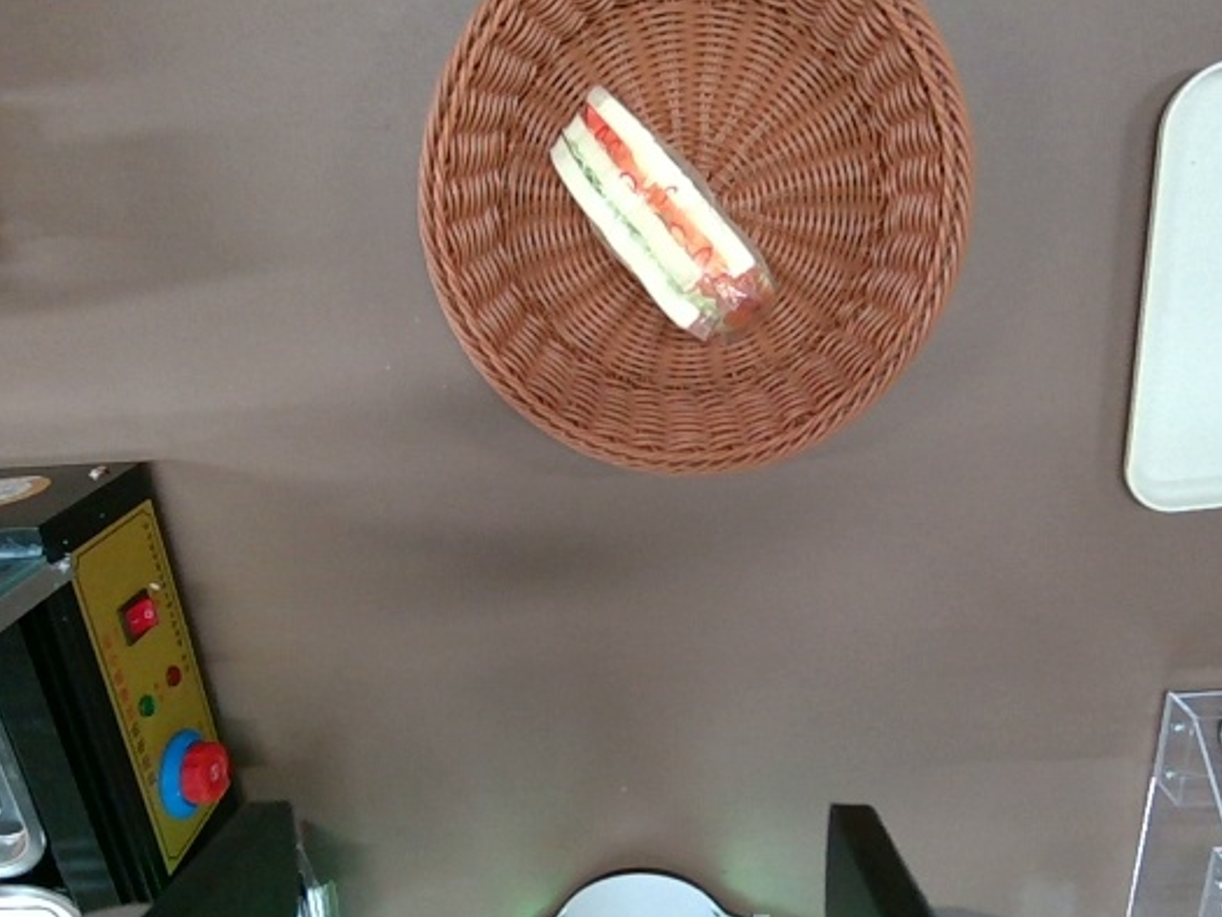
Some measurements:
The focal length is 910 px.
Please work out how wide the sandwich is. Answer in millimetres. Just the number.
51
